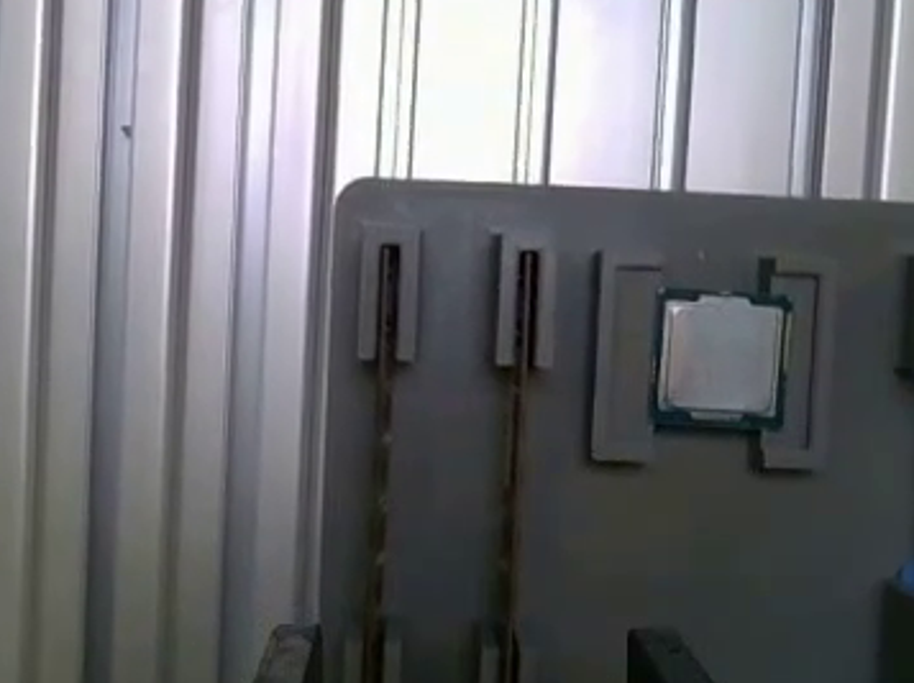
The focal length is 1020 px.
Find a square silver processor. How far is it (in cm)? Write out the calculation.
Pixel: (723, 341)
Edge pixels: (716, 419), (726, 294)
Size in the image = √((726 − 716)² + (419 − 294)²) = 125 px
Physical size ≈ 3.4 cm
Distance from the camera = focal length × physical size / size in the image = 1020 × 3.4 / 125 = 27.7 cm
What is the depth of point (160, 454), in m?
0.292
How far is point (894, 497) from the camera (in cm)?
28.4
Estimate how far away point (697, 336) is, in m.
0.271
